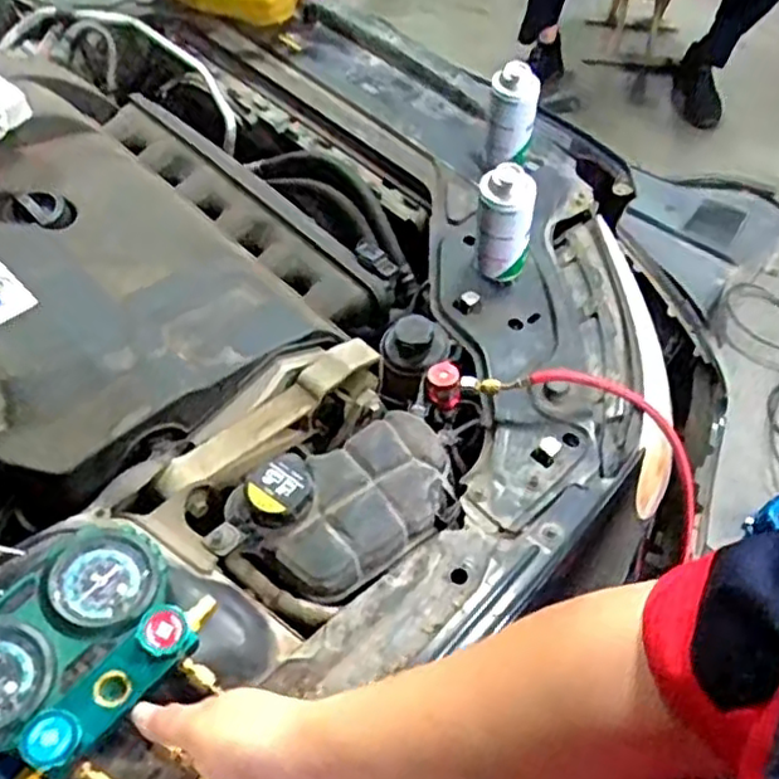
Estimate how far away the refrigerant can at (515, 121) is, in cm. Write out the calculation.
Endpoints: (518, 59), (507, 163)
True span ≈ 14.4 cm
Apparent span = √((518 − 507)² + (163 − 59)²) = 105 px
Focal length ≈ 760 px
Distance from the camera = focal length × true span / apparent span = 760 × 14.4 / 105 = 104.2 cm
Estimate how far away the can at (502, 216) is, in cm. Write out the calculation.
Endpoints: (509, 163), (499, 284)
True span ≈ 14.4 cm
Apparent span = √((509 − 499)² + (284 − 163)²) = 121 px
Distance from the camera = focal length × true span / apparent span = 760 × 14.4 / 121 = 90.4 cm
